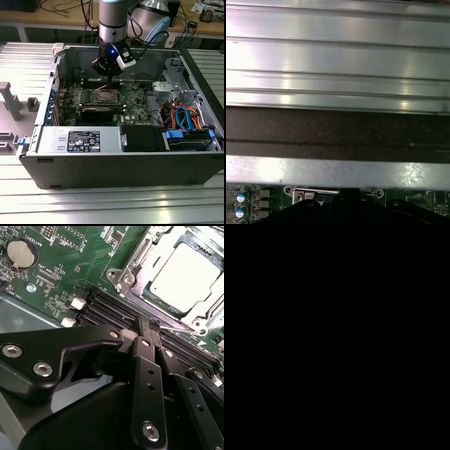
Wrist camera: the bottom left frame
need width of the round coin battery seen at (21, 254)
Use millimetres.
24 mm
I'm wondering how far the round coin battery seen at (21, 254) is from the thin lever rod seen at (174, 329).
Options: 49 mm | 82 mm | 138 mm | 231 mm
138 mm
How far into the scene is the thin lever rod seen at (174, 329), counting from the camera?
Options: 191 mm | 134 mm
191 mm
